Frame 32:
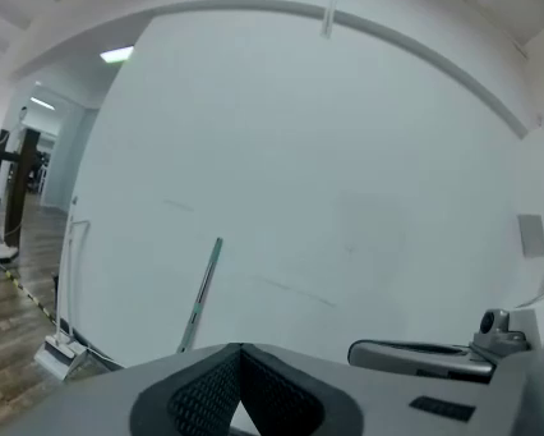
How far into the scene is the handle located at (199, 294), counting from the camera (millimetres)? ~594 millimetres
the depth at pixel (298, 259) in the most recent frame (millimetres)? ~656 millimetres
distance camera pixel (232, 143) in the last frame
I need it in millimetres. ~701 millimetres
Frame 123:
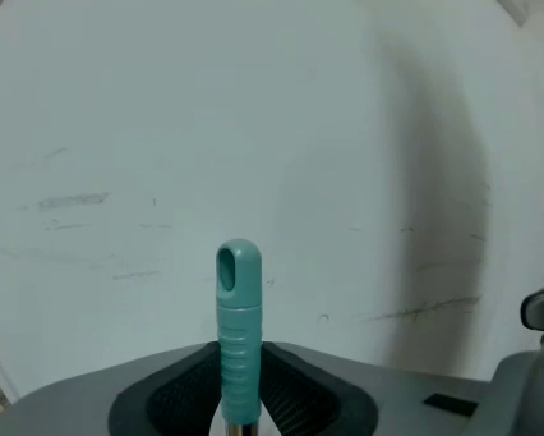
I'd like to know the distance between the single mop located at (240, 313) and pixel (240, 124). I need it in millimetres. ~187 millimetres
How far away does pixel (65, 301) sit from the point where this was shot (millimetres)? ~165 millimetres
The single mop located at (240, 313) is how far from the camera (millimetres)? ~85 millimetres
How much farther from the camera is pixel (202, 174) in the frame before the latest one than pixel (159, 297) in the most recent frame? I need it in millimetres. 505 millimetres
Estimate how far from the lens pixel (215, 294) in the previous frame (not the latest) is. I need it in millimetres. ~650 millimetres
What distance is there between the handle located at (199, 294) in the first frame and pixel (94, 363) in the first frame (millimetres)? ~883 millimetres
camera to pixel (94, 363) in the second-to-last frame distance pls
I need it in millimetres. ~594 millimetres
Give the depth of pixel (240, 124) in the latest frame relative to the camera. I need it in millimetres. ~199 millimetres
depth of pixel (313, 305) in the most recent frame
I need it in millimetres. ~215 millimetres
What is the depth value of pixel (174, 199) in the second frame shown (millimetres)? ~190 millimetres
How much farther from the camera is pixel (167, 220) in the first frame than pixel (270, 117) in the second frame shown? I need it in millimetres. 476 millimetres
